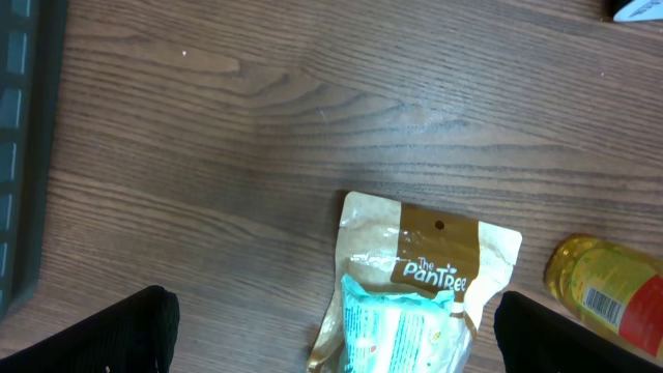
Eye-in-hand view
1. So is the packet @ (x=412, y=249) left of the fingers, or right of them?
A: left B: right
B
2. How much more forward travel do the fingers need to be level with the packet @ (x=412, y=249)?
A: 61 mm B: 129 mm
B
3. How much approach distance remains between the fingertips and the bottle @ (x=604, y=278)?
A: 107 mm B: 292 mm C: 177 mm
A
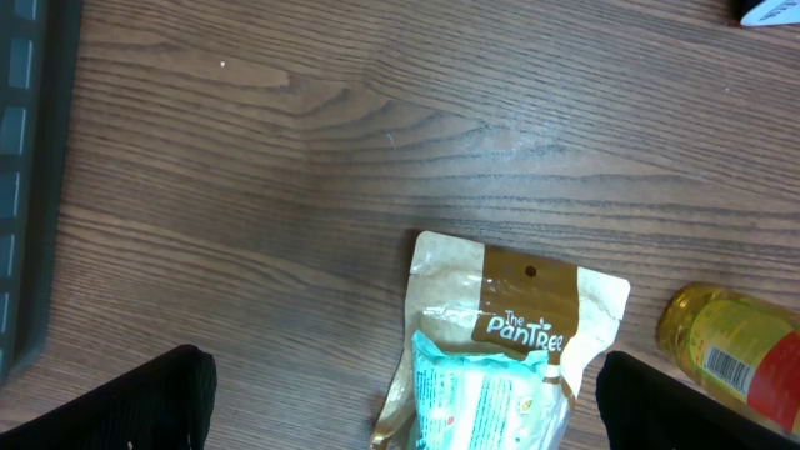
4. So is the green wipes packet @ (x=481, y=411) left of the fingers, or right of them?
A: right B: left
A
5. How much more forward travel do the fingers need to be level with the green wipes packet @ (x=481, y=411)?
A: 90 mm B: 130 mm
A
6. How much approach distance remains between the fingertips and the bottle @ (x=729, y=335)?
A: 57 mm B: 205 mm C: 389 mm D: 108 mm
D
